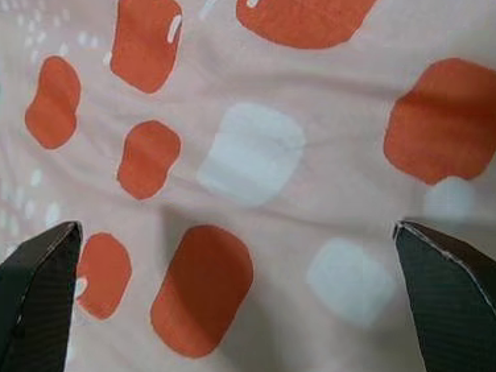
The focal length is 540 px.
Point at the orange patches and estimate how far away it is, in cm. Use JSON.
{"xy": [207, 282], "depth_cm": 14.1}
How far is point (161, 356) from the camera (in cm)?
14.7
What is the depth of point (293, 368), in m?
0.129
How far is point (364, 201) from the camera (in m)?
0.121
